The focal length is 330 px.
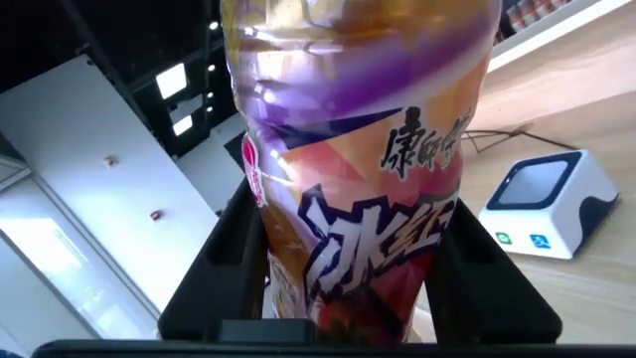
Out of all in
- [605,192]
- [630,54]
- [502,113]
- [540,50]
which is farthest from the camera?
[502,113]

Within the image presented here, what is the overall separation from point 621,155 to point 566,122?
18.0cm

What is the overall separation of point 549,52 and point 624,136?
21.8 cm

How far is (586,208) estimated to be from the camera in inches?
12.60

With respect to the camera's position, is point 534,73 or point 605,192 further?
point 534,73

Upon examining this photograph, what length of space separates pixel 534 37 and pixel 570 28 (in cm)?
5.5

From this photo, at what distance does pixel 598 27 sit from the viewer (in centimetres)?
48.4

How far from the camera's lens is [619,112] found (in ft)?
1.545

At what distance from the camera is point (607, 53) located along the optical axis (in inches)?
19.36

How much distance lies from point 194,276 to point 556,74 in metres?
0.705

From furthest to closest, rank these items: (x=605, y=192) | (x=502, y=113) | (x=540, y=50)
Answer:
1. (x=502, y=113)
2. (x=540, y=50)
3. (x=605, y=192)

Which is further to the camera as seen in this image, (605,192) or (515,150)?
(515,150)

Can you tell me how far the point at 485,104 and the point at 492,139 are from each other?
84 millimetres

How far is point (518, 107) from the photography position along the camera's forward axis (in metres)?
0.668

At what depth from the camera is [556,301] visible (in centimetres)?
29.6

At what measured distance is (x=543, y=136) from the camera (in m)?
0.572

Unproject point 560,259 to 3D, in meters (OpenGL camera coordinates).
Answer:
(0.252, -0.082, -0.328)

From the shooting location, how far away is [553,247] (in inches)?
12.67

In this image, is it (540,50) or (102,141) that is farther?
(102,141)

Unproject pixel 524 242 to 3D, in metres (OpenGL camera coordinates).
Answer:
(0.228, -0.068, -0.350)

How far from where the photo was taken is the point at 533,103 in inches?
25.03

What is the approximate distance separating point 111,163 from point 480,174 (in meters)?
3.344

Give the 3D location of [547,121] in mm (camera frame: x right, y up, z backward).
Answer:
(438, 110, -605)
